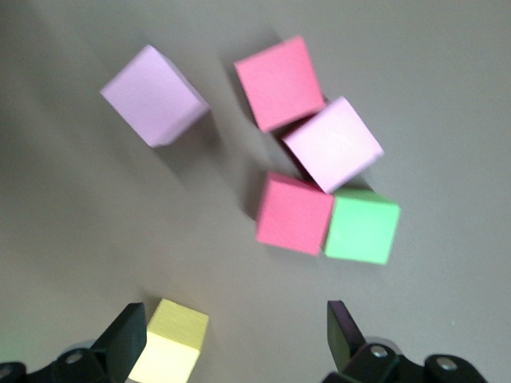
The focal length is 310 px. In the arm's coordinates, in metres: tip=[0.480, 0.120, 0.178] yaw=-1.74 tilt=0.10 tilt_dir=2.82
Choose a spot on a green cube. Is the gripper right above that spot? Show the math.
Green cube: at (364, 217)
Spot straight below the gripper: (248, 211)
Gap right in the picture ≈ 0.107 m
Gap up in the picture ≈ 0.010 m
Picture right, in the arm's axes = (cos(yaw), sin(yaw)) = (cos(-1.74), sin(-1.74)) = (-0.168, -0.986)
Picture up, in the arm's axes = (-sin(yaw), cos(yaw)) = (0.986, -0.168)
Move = gap right × picture right + gap up × picture up = 0.107 × (-0.168, -0.986) + 0.010 × (0.986, -0.168) = (-0.008, -0.107) m
Target = tip + move = (0.480, 0.120) + (-0.008, -0.107) = (0.472, 0.013) m
Distance to move = √((-0.008)² + (-0.107)²) = 0.107 m
Lined up (within 0.02 m)? 0.107 ≥ 0.02, so no
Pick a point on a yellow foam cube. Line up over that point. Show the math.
Yellow foam cube: at (176, 327)
Spot straight below the gripper: (248, 211)
Gap right in the picture ≈ -0.080 m
Gap up in the picture ≈ -0.121 m
Picture right, in the arm's axes = (cos(yaw), sin(yaw)) = (cos(-1.74), sin(-1.74)) = (-0.168, -0.986)
Picture up, in the arm's axes = (-sin(yaw), cos(yaw)) = (0.986, -0.168)
Move = gap right × picture right + gap up × picture up = -0.080 × (-0.168, -0.986) + (-0.121) × (0.986, -0.168) = (-0.106, 0.099) m
Target = tip + move = (0.480, 0.120) + (-0.106, 0.099) = (0.374, 0.219) m
Distance to move = √((-0.106)² + 0.099²) = 0.145 m
Lined up before the move (within 0.02 m)? 0.145 ≥ 0.02, so no
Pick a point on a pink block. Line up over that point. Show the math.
Pink block: at (277, 76)
Spot straight below the gripper: (248, 211)
Gap right in the picture ≈ 0.029 m
Gap up in the picture ≈ 0.133 m
Picture right, in the arm's axes = (cos(yaw), sin(yaw)) = (cos(-1.74), sin(-1.74)) = (-0.168, -0.986)
Picture up, in the arm's axes = (-sin(yaw), cos(yaw)) = (0.986, -0.168)
Move = gap right × picture right + gap up × picture up = 0.029 × (-0.168, -0.986) + 0.133 × (0.986, -0.168) = (0.126, -0.051) m
Target = tip + move = (0.480, 0.120) + (0.126, -0.051) = (0.606, 0.069) m
Distance to move = √(0.126² + (-0.051)²) = 0.136 m
Lined up before the move (within 0.02 m)? 0.136 ≥ 0.02, so no
